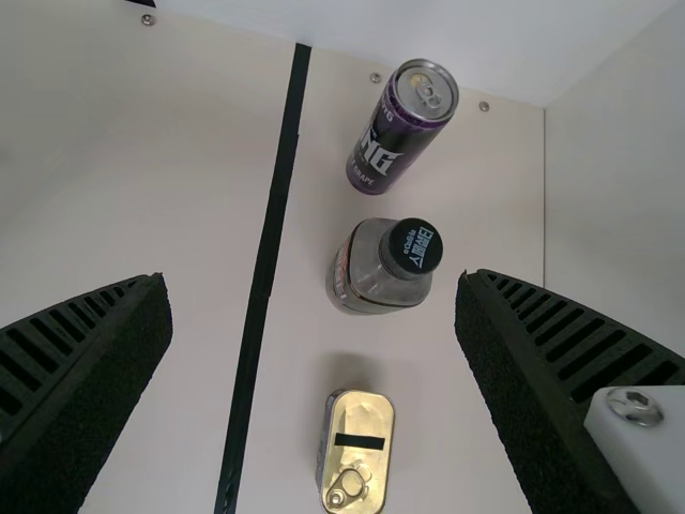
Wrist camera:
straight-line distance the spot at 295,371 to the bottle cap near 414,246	19.3 cm
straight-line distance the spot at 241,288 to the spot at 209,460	15.4 cm
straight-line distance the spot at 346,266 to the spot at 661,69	34.3 cm
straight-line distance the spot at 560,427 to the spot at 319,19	47.6 cm
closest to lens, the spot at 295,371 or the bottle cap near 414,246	the bottle cap near 414,246
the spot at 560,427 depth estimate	6.2 cm
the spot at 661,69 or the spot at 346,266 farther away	the spot at 661,69
